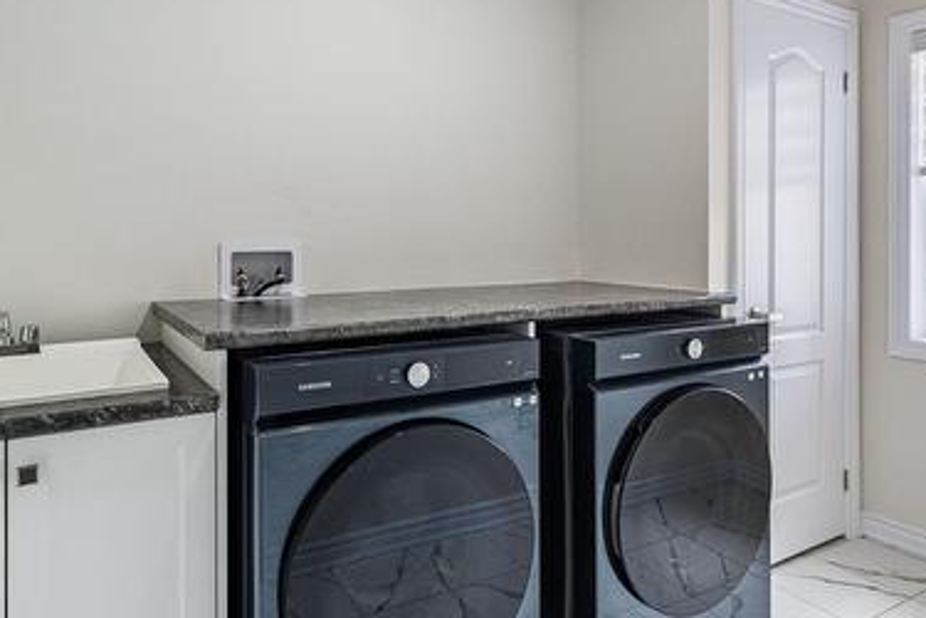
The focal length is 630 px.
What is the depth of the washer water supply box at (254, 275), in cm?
198.2
